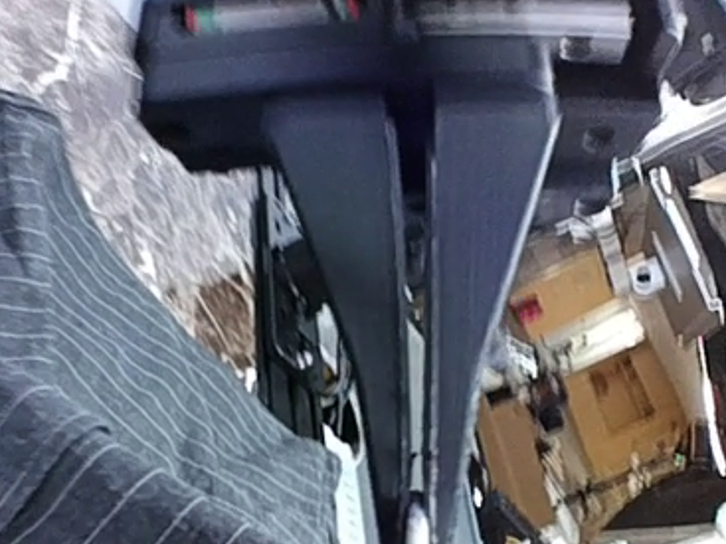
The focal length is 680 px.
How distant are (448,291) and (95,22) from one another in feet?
1.561

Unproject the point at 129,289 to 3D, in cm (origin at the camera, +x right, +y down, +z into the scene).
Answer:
(-12.6, 0.9, 35.2)

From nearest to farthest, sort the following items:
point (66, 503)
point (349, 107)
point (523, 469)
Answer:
point (349, 107) < point (66, 503) < point (523, 469)

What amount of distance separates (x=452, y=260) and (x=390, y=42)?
38 mm

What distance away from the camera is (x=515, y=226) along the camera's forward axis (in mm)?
106

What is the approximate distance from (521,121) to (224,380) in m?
0.327

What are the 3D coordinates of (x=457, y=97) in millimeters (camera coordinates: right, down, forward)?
(15, -28, 106)

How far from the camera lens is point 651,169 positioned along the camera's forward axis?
0.797 meters

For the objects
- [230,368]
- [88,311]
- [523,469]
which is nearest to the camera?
[88,311]

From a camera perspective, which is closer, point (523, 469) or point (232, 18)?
point (232, 18)

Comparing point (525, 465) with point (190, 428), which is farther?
point (525, 465)

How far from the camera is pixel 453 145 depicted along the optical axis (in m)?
0.106

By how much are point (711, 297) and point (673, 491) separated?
2252 mm

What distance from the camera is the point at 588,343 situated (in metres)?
4.500

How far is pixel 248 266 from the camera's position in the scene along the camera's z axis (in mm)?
530

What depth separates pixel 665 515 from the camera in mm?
2426

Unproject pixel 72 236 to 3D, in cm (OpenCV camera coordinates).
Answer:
(-14.8, -2.0, 32.5)

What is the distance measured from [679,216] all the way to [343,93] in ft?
2.472

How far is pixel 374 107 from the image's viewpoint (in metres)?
0.107

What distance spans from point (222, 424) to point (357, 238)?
0.301 m

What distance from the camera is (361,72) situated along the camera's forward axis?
10.8cm

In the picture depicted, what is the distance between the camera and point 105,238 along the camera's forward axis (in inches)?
13.82

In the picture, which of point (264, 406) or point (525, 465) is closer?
point (264, 406)
